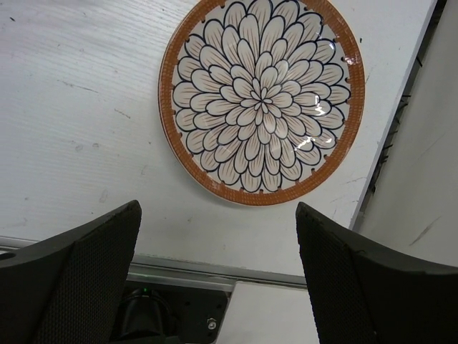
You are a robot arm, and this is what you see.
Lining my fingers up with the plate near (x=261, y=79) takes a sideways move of 3.7cm right.
